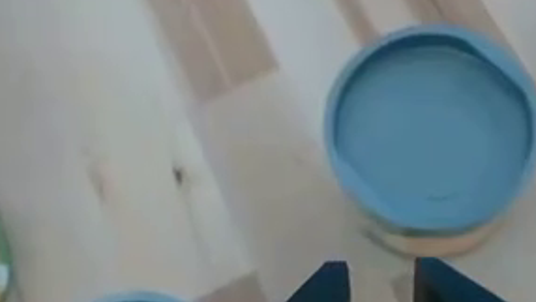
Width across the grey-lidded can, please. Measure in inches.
2.5
